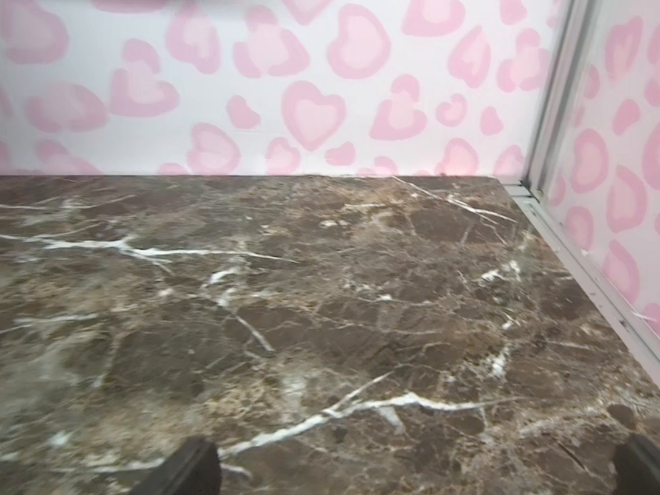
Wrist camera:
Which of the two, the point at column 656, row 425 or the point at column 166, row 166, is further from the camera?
The point at column 166, row 166 is further.
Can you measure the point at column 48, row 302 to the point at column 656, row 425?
That's roughly 405 mm.
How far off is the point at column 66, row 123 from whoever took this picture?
Depth: 492 mm.
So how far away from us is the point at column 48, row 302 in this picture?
325 mm from the camera.
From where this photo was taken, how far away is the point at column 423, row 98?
474 mm.
